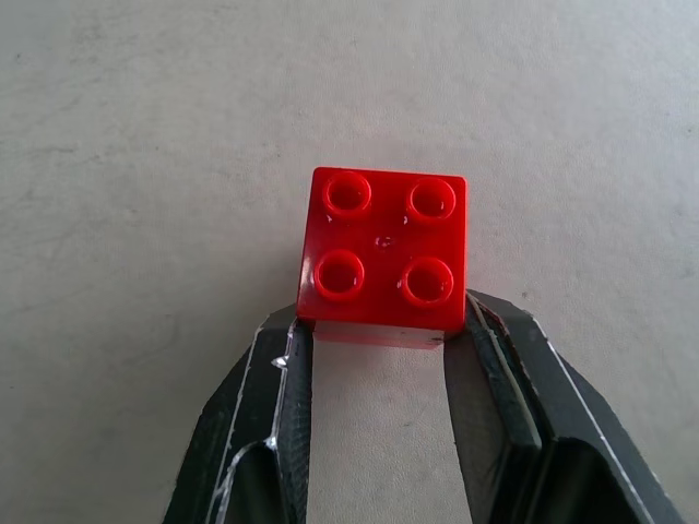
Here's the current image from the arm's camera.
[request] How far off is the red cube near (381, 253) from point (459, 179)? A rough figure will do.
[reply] 21 millimeters
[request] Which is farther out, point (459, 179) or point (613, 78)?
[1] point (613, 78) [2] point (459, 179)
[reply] [1] point (613, 78)
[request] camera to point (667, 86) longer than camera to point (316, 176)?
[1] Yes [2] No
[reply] [1] Yes
